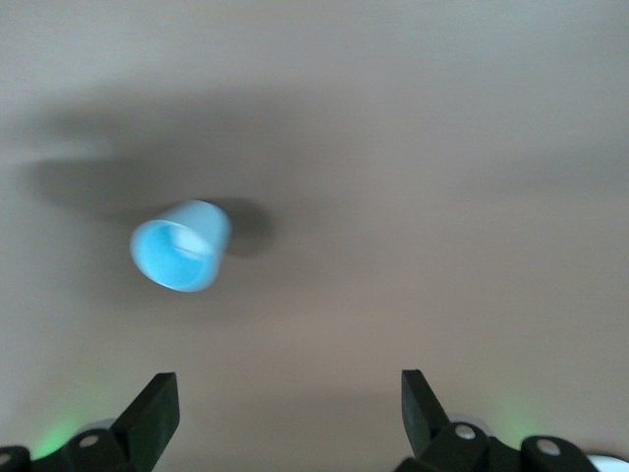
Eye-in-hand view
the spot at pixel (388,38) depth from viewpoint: 14 in
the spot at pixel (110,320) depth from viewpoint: 21 in
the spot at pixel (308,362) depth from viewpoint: 21 in
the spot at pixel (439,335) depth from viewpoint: 19 in
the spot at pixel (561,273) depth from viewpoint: 17 in
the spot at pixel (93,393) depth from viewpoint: 24 in
